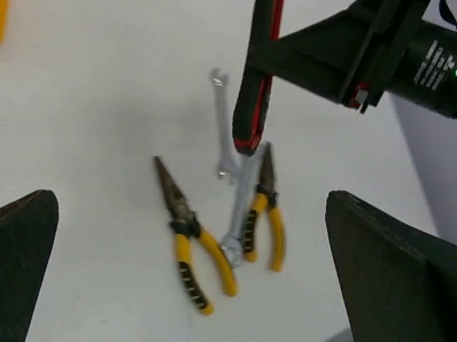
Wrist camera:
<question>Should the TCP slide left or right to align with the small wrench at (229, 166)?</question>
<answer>I'd say right.</answer>
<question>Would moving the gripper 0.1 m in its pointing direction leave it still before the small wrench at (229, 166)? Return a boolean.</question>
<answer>True</answer>
